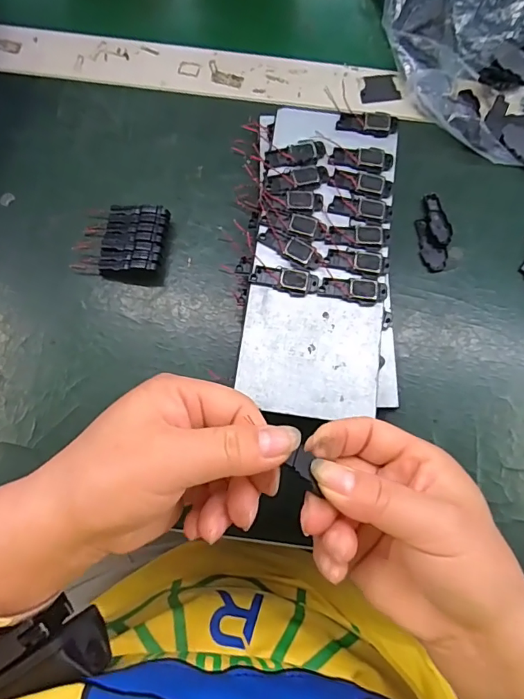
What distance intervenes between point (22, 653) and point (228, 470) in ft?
0.450

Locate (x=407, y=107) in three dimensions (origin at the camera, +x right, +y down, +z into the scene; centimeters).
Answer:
(10.6, -17.6, 34.0)

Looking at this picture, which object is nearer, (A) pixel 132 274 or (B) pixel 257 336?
(B) pixel 257 336

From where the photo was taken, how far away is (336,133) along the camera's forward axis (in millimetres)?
300

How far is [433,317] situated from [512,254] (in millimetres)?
72

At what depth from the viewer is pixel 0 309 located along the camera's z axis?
0.295 metres

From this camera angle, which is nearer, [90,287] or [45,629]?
[45,629]

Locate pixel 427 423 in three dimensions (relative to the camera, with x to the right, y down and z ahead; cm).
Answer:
(10.1, 4.5, 28.4)

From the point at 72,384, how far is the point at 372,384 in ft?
0.583

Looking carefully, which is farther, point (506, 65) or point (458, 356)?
point (506, 65)

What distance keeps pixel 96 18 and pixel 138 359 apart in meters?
0.366

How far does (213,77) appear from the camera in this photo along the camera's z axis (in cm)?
34.3

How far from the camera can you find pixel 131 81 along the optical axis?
339 millimetres

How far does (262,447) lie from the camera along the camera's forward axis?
19.6 cm

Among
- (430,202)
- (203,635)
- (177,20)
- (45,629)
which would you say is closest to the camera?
(45,629)

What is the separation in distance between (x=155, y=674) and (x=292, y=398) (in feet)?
0.485

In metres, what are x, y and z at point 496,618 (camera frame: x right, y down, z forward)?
(0.097, 0.111, 0.193)

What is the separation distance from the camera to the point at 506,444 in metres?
0.280

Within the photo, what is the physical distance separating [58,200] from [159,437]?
20.8 centimetres

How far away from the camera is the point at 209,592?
31.3cm

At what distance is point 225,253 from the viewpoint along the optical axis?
312 millimetres

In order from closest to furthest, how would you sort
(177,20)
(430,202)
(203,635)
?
(203,635) < (430,202) < (177,20)

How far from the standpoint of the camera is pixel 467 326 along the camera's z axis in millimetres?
300
